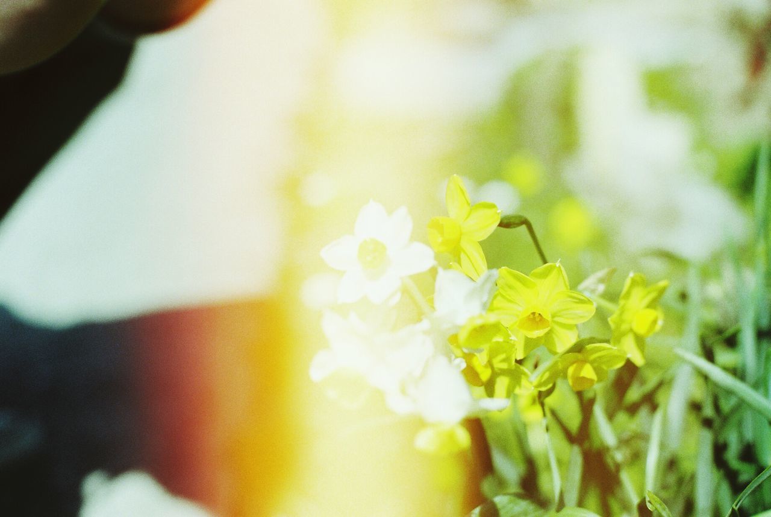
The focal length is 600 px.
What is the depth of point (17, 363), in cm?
41.7
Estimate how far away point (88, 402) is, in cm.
41.5
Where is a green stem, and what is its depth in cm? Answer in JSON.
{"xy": [614, 453], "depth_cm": 29.8}
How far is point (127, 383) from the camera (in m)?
0.419
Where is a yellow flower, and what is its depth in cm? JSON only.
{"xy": [540, 308], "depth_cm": 23.8}
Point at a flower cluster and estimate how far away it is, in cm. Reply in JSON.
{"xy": [462, 321], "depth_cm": 22.4}
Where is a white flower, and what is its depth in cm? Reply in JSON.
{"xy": [371, 351], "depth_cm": 23.1}
